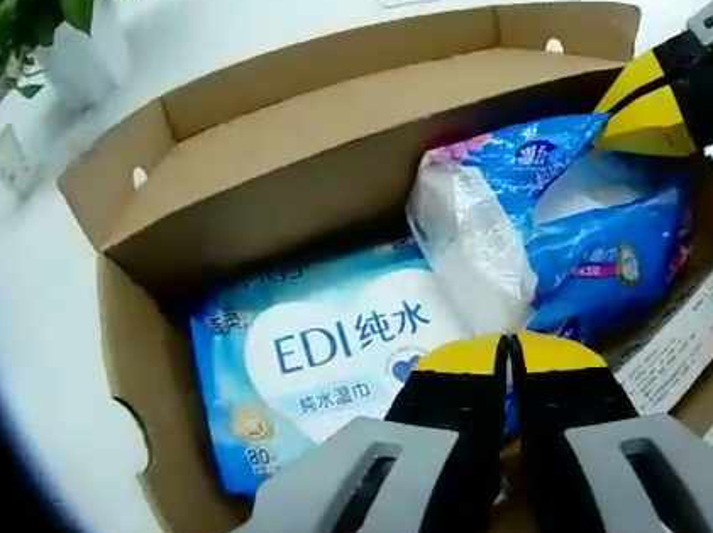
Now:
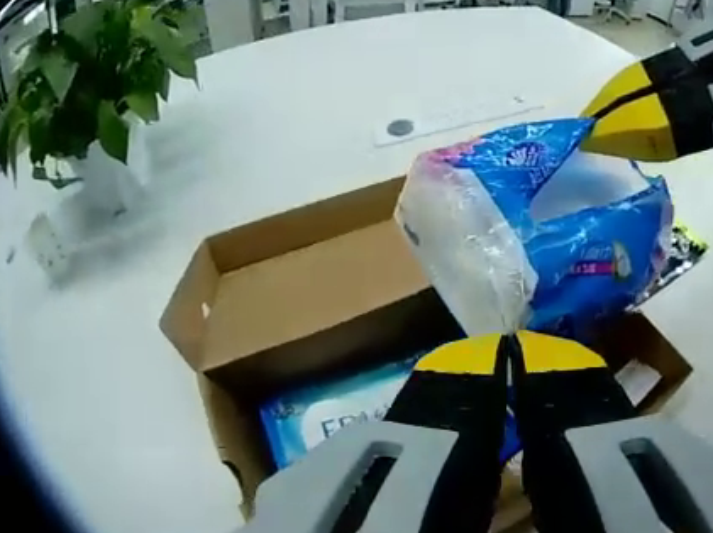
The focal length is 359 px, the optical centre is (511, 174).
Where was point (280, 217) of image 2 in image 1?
[252, 65]
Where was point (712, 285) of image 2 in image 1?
out of view
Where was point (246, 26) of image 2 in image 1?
out of view
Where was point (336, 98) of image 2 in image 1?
out of view
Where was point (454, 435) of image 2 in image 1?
on the gripper
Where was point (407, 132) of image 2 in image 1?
out of view
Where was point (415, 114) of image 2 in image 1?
out of view
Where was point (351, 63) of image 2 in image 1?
out of view
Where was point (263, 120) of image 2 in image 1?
out of view
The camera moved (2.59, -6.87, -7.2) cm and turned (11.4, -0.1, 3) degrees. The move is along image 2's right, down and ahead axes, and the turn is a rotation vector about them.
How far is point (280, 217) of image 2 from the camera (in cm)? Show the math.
Same point in image 1: (252, 65)
Lens distortion: too large to triangulate
Depth ~ 28.5 cm
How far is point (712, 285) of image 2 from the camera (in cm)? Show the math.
Same point in image 1: out of view, so can't triangulate
Depth ~ 35.4 cm
